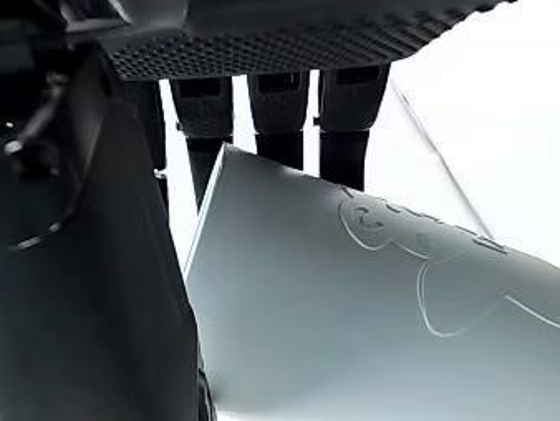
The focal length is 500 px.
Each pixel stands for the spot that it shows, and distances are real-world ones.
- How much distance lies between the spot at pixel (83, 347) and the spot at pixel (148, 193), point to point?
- 2.2 centimetres
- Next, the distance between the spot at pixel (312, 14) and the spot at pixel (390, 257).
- 8.1 centimetres
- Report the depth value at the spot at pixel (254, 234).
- 12.5 centimetres
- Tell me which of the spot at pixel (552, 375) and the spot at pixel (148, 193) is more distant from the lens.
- the spot at pixel (552, 375)
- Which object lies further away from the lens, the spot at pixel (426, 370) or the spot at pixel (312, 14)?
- the spot at pixel (426, 370)
